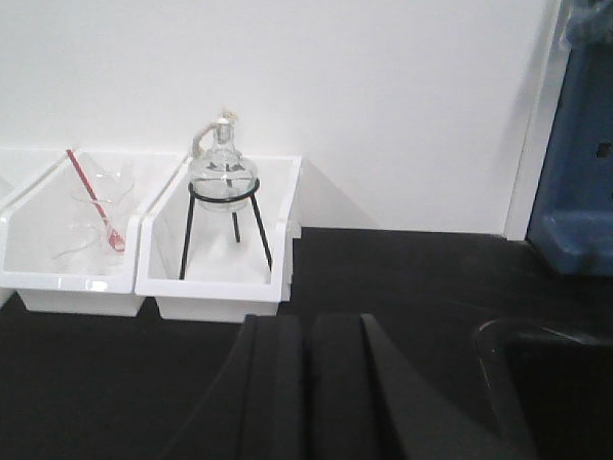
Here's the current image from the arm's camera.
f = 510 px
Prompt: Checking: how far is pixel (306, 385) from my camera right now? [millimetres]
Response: It's 90 millimetres away.

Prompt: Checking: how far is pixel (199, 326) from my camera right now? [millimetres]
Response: It's 573 millimetres away.

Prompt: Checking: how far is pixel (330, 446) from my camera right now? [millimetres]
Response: It's 78 millimetres away.

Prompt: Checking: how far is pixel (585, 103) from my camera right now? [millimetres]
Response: It's 602 millimetres away.

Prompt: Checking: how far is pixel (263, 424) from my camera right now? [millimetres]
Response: It's 78 millimetres away.

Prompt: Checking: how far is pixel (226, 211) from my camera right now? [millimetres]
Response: It's 573 millimetres away.

